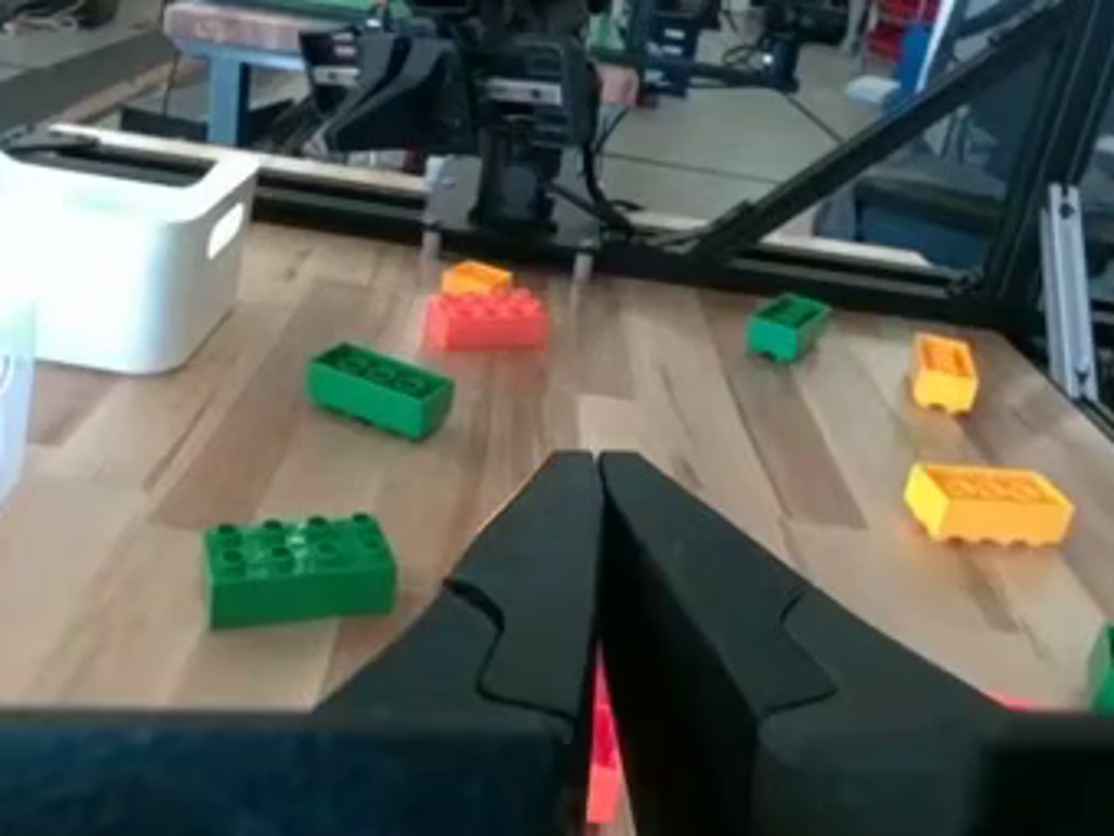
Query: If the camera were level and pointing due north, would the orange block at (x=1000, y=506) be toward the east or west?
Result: east
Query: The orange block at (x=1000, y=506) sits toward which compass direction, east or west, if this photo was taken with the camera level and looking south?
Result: west
